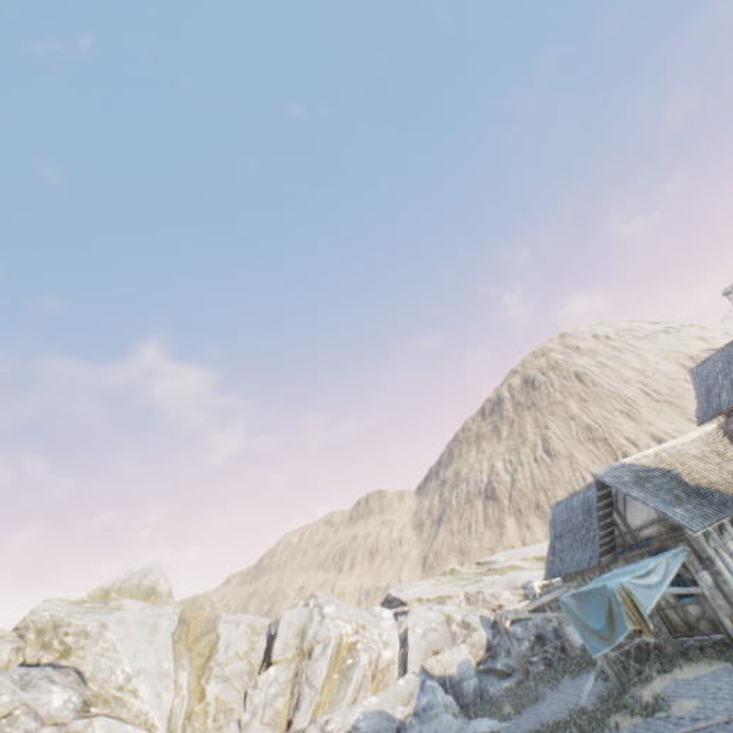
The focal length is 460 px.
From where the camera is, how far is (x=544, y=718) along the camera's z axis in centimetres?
1609

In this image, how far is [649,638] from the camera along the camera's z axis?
43.4 ft

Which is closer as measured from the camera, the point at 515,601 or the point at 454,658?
the point at 454,658

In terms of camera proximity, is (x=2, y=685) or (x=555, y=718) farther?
(x=2, y=685)

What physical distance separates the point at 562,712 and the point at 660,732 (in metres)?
5.09

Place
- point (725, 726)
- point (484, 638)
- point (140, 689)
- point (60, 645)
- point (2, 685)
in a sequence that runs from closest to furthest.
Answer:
1. point (725, 726)
2. point (2, 685)
3. point (140, 689)
4. point (60, 645)
5. point (484, 638)

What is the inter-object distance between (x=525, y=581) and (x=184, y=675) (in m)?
21.7

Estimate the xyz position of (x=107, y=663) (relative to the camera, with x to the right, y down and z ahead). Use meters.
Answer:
(-11.61, 13.42, 21.76)

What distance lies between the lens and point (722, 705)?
11.4 meters

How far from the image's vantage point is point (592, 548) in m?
20.1

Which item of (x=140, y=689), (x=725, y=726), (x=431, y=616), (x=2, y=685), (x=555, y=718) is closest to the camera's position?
(x=725, y=726)

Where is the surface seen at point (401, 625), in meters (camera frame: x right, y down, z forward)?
(2.14, 14.97, 26.98)

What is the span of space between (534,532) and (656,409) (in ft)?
98.4

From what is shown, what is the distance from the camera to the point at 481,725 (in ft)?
57.6

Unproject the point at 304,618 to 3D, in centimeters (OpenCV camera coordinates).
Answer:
(-338, 1414, 2646)

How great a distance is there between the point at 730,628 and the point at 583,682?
20.8ft

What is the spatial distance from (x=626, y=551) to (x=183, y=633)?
22.9 m

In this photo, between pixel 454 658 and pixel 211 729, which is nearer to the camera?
pixel 211 729

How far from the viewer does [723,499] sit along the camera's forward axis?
1561 cm

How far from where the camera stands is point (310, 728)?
20013 millimetres

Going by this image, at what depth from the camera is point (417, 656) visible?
80.0ft

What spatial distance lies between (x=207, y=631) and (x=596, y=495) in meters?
22.3

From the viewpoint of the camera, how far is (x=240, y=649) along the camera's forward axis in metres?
25.9
